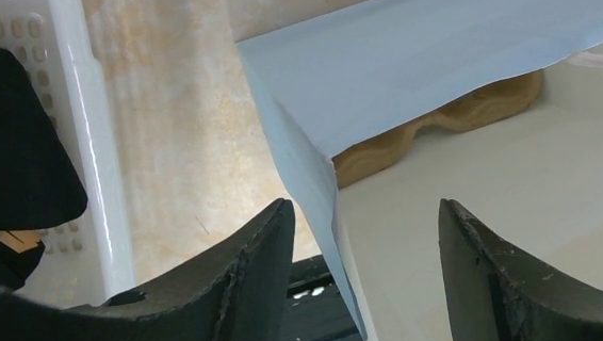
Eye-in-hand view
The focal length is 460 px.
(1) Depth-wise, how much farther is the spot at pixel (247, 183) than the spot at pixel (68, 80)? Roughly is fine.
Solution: It's 15cm farther away.
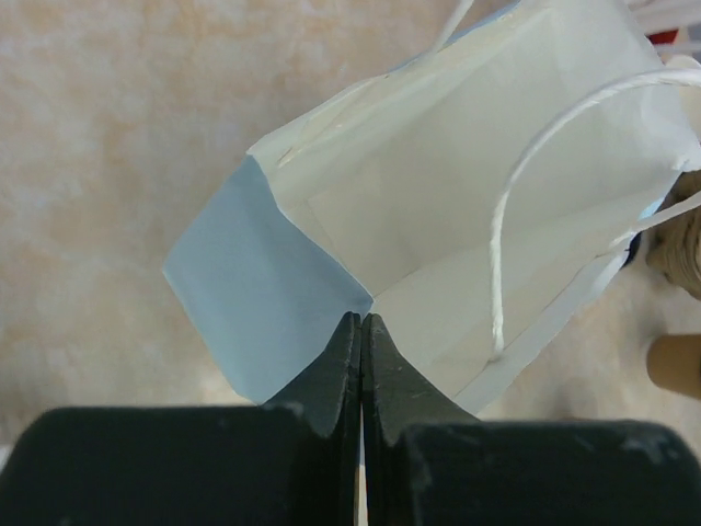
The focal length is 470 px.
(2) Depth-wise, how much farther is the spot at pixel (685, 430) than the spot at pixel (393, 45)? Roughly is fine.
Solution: It's 11cm farther away.
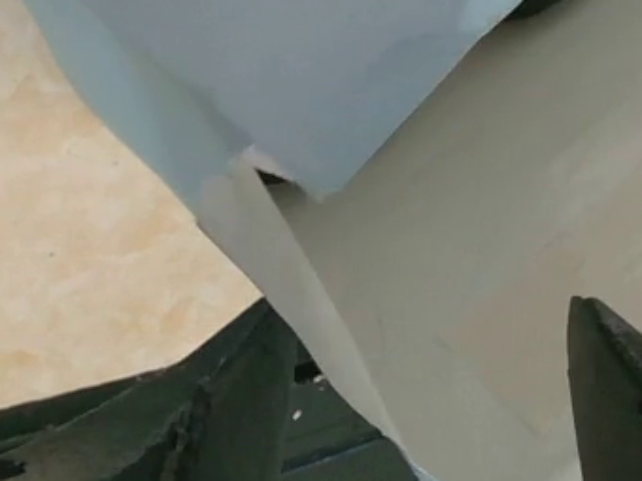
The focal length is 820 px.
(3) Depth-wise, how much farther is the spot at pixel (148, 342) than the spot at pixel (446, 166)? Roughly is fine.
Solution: It's 17cm farther away.
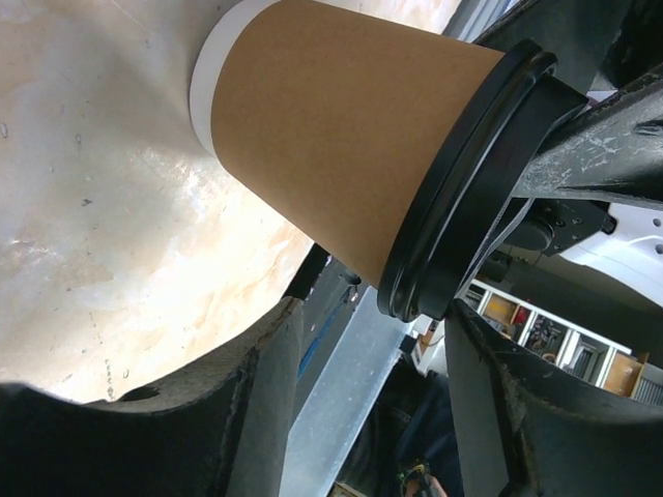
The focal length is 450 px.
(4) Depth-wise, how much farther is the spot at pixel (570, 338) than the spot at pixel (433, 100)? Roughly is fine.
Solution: It's 337cm farther away.
